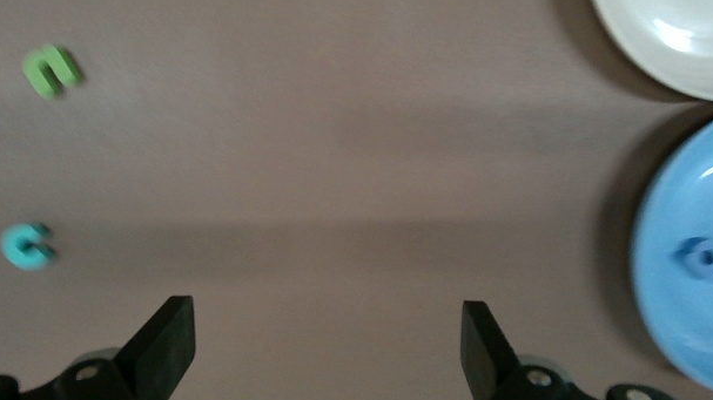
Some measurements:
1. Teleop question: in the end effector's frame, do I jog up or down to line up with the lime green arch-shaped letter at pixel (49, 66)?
Up
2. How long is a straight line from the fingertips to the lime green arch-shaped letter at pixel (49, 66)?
227 millimeters
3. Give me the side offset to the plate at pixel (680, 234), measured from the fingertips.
Right: 228 millimeters
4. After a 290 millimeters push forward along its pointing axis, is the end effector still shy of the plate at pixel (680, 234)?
No
